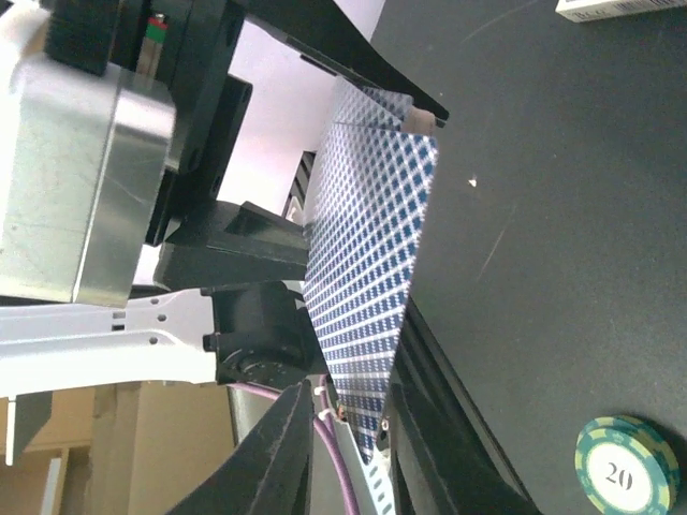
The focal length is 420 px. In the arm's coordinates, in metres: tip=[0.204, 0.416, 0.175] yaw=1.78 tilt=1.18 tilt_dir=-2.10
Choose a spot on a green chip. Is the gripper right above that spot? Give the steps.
Green chip: at (624, 480)
Going straight down, the gripper lands at: (365, 403)
Offset right in the image ≈ -0.031 m (as if seen from straight overhead; perspective puts the point's pixel right of the landing spot)
Offset up in the image ≈ -0.044 m
Image right, in the arm's axes = (cos(yaw), sin(yaw)) = (cos(1.78), sin(1.78)) = (-0.208, 0.978)
Image up, in the arm's axes = (-sin(yaw), cos(yaw)) = (-0.978, -0.208)
Move = offset right · image right + offset up · image up = -0.031 · (-0.208, 0.978) + (-0.044) · (-0.978, -0.208) = (0.049, -0.021) m
New position = tip + move = (0.204, 0.416) + (0.049, -0.021) = (0.253, 0.395) m
Length of the move = √(0.049² + (-0.021)²) = 0.053 m
Lined up (within 0.02 m)? 0.053 ≥ 0.02, so no
